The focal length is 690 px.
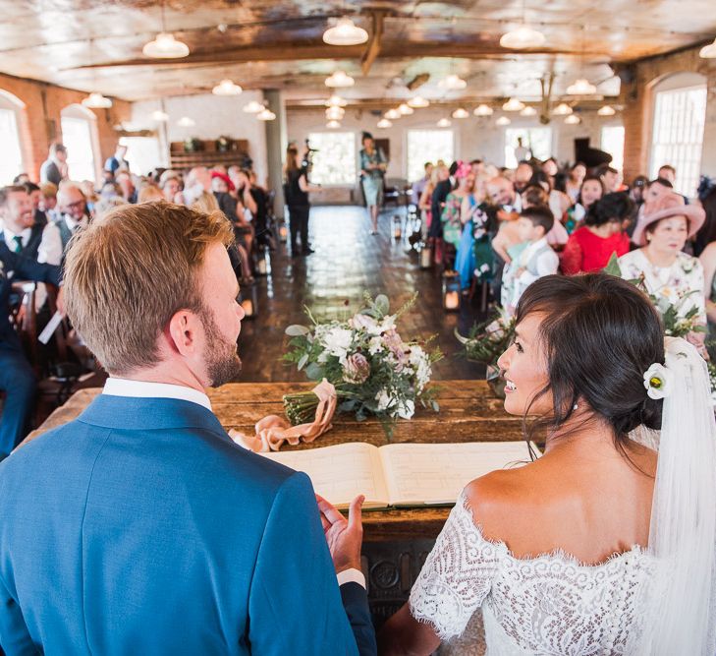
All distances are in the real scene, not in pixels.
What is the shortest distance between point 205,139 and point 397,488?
15.4 metres

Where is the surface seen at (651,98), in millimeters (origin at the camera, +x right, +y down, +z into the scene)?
(5069, -3950, 11984)

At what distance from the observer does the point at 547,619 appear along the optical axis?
48.3 inches

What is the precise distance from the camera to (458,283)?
25.2 feet

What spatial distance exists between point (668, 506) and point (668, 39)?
34.6 feet

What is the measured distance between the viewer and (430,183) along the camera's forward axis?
10281 mm

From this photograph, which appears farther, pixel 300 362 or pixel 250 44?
pixel 250 44

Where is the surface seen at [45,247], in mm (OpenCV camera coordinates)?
(-2235, -576, 4969)

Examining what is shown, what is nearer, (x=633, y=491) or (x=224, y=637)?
(x=224, y=637)

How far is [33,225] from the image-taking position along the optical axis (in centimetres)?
515

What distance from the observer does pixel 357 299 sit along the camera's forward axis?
777 centimetres

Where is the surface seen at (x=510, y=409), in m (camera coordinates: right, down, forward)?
(0.31, 0.17, 1.41)

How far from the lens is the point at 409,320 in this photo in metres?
6.73

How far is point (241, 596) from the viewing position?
0.88m

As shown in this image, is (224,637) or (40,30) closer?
(224,637)

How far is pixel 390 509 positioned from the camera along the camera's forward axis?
1.63 meters

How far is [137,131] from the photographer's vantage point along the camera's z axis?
15.8 metres

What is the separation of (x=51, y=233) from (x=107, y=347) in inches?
183

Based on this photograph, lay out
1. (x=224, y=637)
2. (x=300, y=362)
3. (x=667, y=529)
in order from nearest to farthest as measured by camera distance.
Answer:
(x=224, y=637), (x=667, y=529), (x=300, y=362)

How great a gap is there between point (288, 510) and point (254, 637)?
0.57 feet

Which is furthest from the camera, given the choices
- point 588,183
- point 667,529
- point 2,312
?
point 588,183

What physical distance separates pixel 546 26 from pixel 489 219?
4013mm

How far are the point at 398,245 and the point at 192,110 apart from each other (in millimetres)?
6947
